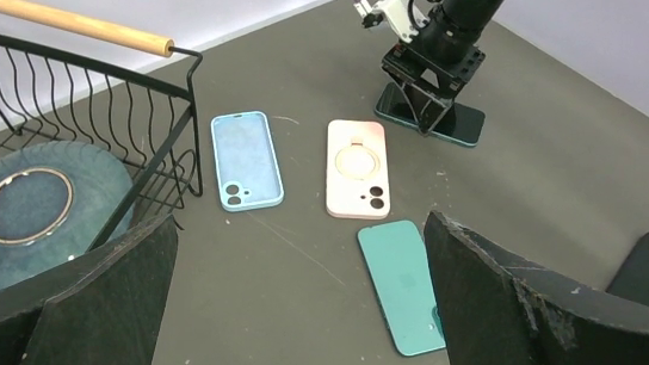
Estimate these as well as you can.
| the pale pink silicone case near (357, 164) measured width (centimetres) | 7.5 |
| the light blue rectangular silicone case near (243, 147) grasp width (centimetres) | 7.6 |
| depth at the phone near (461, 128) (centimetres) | 63.6 |
